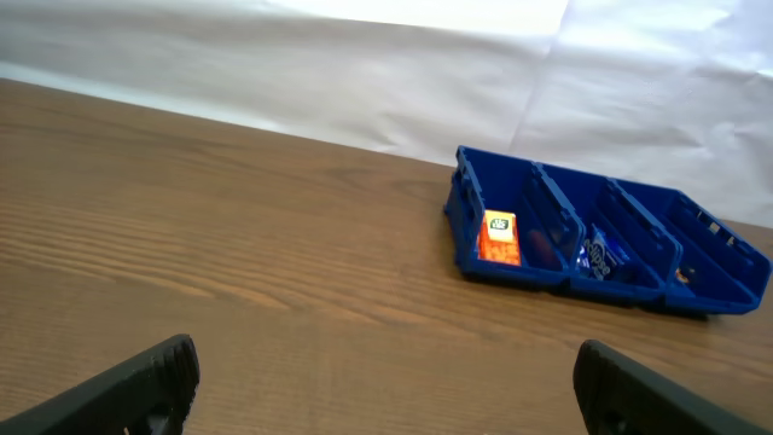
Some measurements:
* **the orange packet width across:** 3.9 cm.
